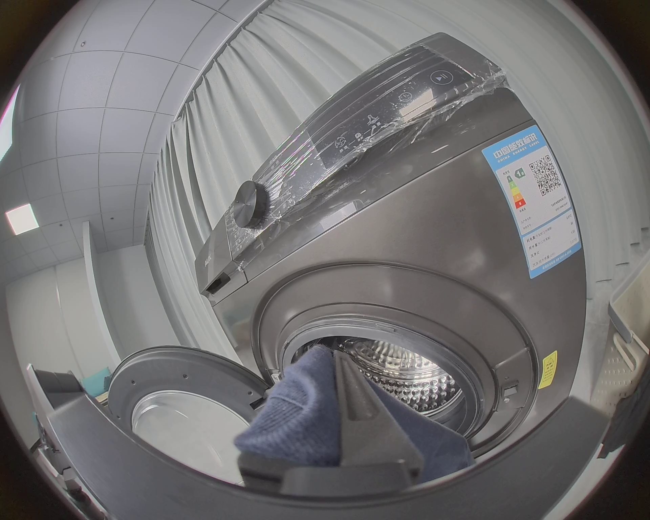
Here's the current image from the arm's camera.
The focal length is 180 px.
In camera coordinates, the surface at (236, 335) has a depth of 0.34 metres.
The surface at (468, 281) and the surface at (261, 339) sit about 0.33 metres from each other.
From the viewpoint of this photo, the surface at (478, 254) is 0.11 metres away.
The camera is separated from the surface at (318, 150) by 0.16 metres.
